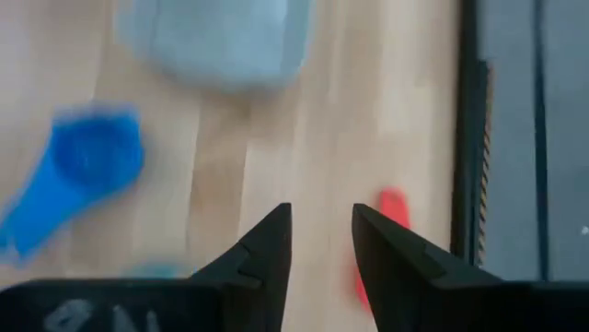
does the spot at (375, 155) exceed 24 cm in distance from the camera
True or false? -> True.
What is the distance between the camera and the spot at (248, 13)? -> 29.9 cm.
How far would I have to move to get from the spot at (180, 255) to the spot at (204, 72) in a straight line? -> 16.6 cm.
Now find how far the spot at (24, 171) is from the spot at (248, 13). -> 23.9 cm.
